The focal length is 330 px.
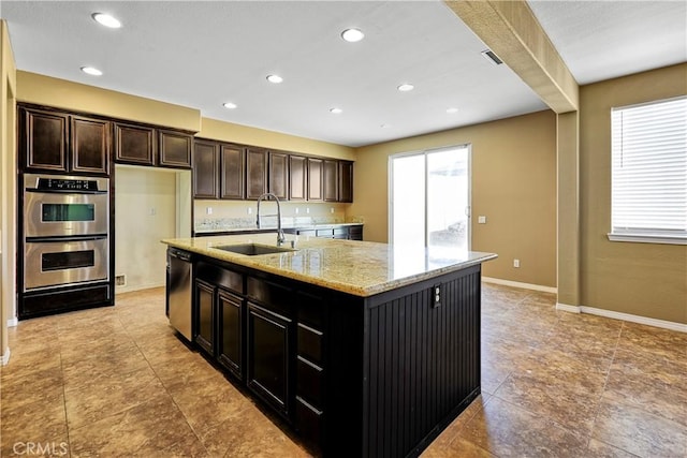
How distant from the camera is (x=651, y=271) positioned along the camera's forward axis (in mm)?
3430

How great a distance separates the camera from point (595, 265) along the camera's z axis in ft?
12.4

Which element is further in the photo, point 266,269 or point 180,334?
point 180,334

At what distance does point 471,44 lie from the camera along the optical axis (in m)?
2.87

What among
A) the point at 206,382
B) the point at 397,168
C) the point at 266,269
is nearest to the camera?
the point at 266,269

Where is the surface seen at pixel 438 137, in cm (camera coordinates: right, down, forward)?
(173, -166, 601)

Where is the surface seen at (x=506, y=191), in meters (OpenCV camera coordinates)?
(2.55, -0.59, 5.18)

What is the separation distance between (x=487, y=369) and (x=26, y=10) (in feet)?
14.3

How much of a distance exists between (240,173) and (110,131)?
195cm

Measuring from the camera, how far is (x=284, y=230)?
19.9 ft

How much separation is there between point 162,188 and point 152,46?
2694 millimetres

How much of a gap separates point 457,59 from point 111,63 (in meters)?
3.40

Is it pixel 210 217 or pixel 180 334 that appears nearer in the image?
pixel 180 334

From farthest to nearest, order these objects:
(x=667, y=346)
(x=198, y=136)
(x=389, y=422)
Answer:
(x=198, y=136)
(x=667, y=346)
(x=389, y=422)

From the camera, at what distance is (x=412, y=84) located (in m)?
3.77

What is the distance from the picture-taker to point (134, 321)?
3580mm

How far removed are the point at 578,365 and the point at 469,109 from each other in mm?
3495

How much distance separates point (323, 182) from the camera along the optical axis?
705cm

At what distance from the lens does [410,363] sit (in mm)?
1609

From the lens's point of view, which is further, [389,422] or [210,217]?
[210,217]

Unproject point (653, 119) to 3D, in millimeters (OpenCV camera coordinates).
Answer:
(3192, -1129, 3410)

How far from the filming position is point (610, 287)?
3678 millimetres

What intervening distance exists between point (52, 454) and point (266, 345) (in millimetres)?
1114
